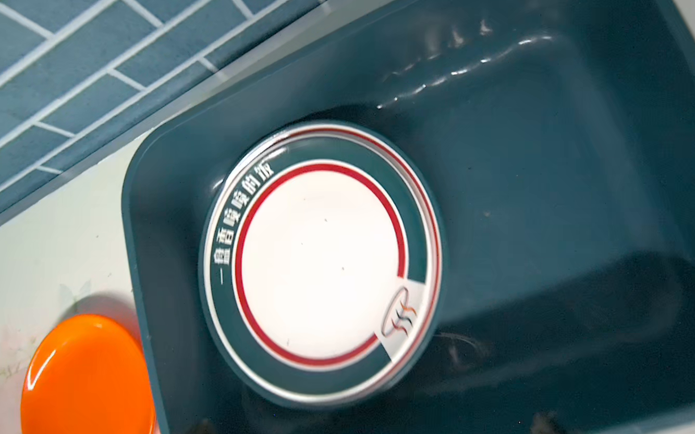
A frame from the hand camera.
Operator: Give the pixel coordinates of a dark teal plastic bin.
Robot: [616, 233]
